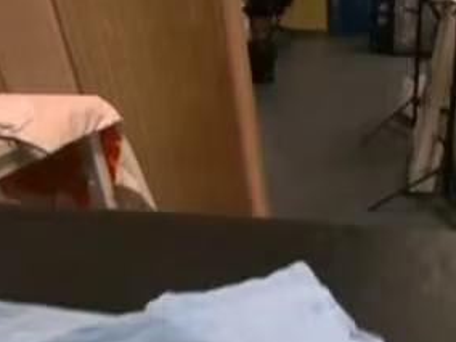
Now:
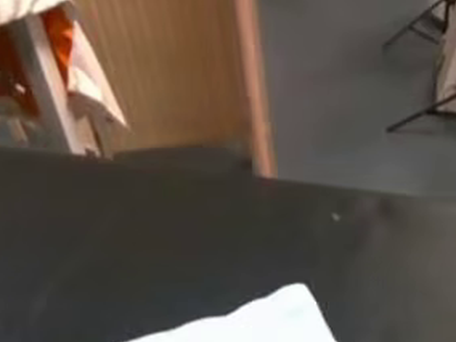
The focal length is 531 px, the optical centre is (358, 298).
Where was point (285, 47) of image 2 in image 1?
[274, 145]
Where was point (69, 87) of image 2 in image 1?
[116, 182]
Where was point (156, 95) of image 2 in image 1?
[170, 189]
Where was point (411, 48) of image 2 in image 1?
[385, 143]
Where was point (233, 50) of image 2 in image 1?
[234, 150]
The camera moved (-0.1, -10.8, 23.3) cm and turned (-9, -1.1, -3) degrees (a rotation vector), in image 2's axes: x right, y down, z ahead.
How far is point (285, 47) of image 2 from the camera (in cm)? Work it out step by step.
Same point in image 1: (274, 145)
Lens distortion: small
With the camera's turn undone = (274, 145) rotated by (9, 1.1, 3) degrees = (290, 46)
Shift in x = 290 − 285 = 5 px, too small to triangulate
Depth by eye ≈ 294.6 cm
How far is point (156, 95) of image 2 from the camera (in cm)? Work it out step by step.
Same point in image 1: (170, 189)
Lens distortion: small
With the camera's turn undone = (170, 189) rotated by (9, 1.1, 3) degrees = (181, 89)
Shift in x = 181 − 156 = 25 px
Pixels from centre = 181 − 358 = -177 px
Depth = (focal length × move right − pixels from centre × move ahead) ÷ shift = (531 × (-0.1) − (-177) × 23.3) ÷ 25 = (-53.1 − (-4124.1)) ÷ 25 = 4071 ÷ 25 = 162.8 cm
